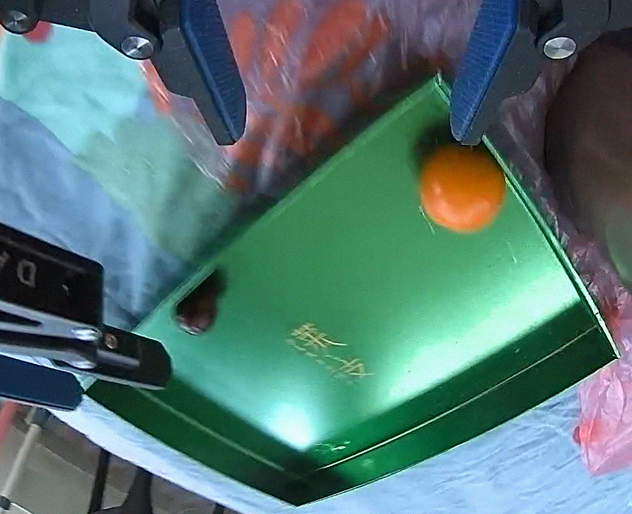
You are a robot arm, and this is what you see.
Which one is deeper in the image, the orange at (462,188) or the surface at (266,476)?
surface at (266,476)
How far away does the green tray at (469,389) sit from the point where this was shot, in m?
0.296
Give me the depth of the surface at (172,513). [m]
1.740
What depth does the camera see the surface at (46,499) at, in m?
1.160
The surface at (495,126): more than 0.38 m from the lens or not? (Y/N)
N
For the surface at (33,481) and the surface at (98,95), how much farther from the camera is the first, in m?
0.980
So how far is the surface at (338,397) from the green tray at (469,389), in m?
0.094
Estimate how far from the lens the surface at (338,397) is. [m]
0.306
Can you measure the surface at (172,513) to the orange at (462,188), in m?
2.111
